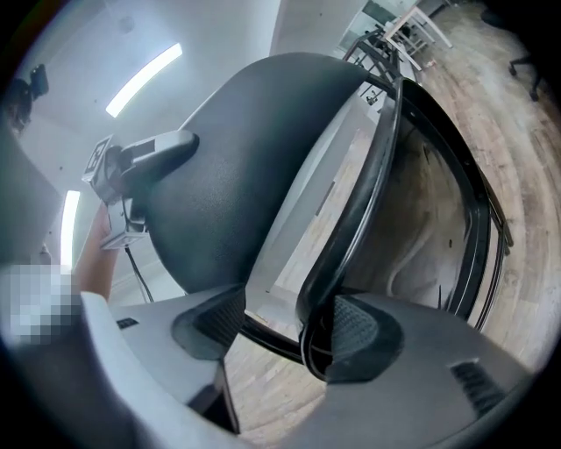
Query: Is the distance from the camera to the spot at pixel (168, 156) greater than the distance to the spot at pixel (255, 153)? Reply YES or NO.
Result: NO
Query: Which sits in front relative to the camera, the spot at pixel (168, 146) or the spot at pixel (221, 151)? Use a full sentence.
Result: For the spot at pixel (168, 146) versus the spot at pixel (221, 151), closer to the camera is the spot at pixel (168, 146).
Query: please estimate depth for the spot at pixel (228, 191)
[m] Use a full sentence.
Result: From the lens, the spot at pixel (228, 191) is about 0.161 meters away.
